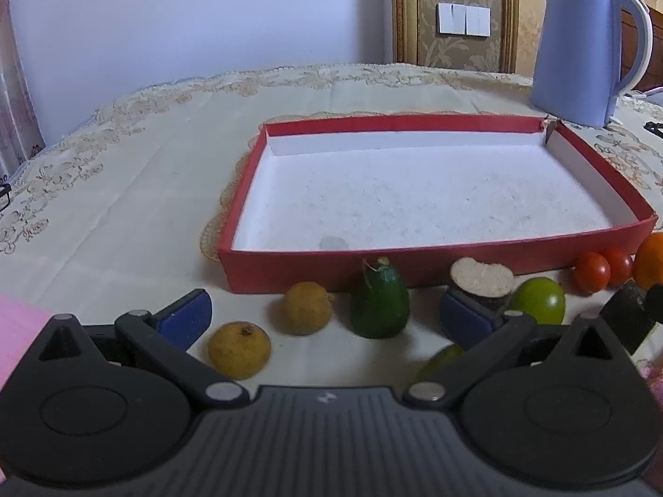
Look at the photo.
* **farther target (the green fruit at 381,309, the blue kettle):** The blue kettle
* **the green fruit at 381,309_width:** 0.028 metres
